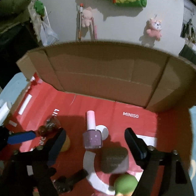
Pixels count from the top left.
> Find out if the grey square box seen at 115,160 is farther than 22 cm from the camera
nope
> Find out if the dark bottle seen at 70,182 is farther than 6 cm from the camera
yep
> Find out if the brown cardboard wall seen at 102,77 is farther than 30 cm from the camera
nope
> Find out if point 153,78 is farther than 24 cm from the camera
nope
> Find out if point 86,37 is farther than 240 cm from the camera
nope
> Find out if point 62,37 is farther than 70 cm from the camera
yep
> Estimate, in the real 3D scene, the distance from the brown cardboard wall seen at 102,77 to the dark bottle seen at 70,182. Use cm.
approximately 19.5 cm
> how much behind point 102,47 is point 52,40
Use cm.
approximately 85.0 cm
